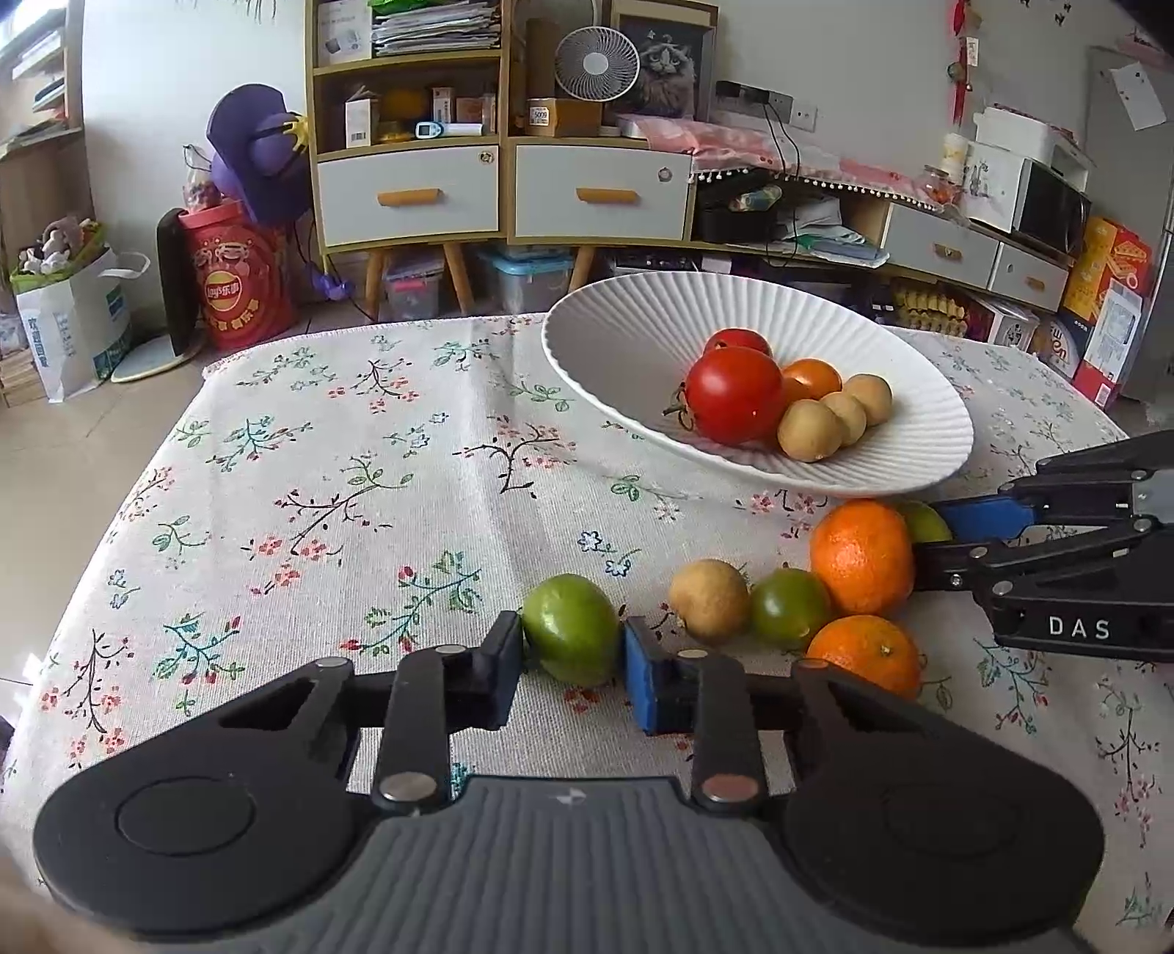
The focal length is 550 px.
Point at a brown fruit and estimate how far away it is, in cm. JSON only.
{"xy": [708, 601], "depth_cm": 15.5}
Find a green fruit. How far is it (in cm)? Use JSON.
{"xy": [573, 638], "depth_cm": 13.8}
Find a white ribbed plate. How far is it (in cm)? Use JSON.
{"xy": [630, 344], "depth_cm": 26.7}
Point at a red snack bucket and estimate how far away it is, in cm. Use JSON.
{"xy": [235, 287], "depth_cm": 95.3}
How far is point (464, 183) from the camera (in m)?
0.902
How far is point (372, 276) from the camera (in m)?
1.028
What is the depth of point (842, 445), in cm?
21.4
